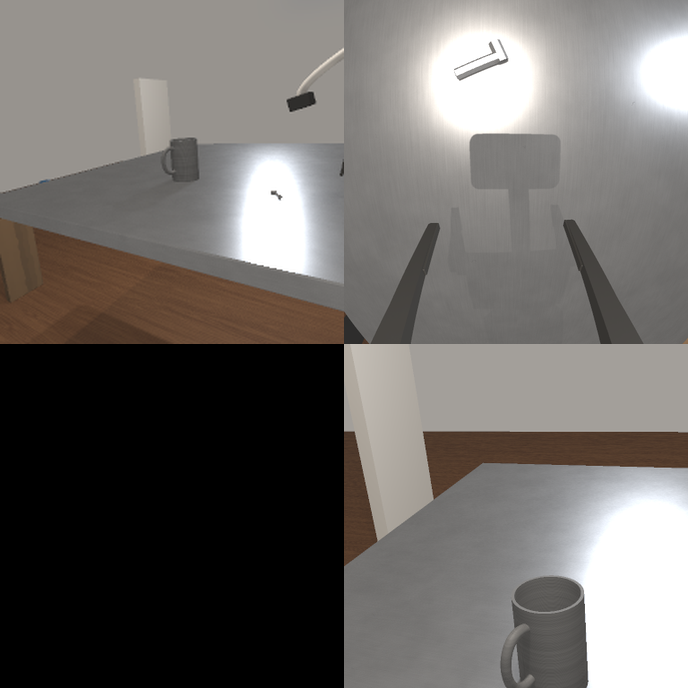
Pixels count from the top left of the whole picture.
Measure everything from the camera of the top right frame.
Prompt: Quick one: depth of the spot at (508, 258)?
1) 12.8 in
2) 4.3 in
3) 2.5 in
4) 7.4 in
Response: 4

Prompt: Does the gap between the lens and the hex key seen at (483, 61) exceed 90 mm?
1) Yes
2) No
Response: 1

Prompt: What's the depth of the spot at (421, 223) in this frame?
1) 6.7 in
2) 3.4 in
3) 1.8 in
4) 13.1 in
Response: 1

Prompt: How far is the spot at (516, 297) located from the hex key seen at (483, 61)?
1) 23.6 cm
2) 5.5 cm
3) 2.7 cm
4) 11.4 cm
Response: 1

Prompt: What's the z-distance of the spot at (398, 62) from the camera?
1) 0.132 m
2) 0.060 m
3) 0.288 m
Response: 1

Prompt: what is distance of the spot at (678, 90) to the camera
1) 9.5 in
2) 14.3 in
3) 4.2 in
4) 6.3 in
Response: 4

